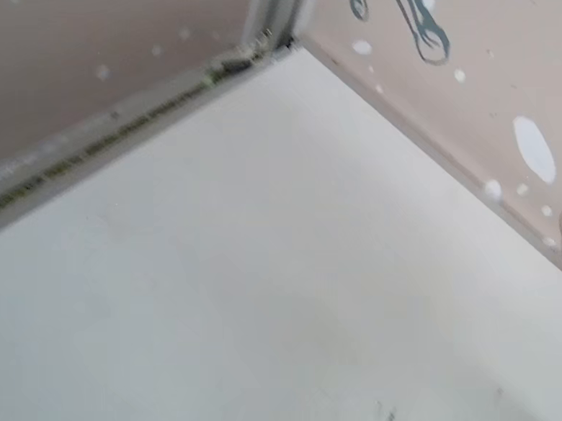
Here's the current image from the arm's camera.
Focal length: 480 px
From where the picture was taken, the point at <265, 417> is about 28.1 cm away.
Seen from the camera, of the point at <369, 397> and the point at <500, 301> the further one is the point at <500, 301>.
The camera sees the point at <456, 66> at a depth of 42.1 cm.
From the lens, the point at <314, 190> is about 37.8 cm away.
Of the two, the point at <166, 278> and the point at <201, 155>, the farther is the point at <201, 155>.
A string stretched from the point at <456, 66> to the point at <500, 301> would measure 20.0 cm.
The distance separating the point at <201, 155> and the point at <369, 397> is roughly 19.4 cm.
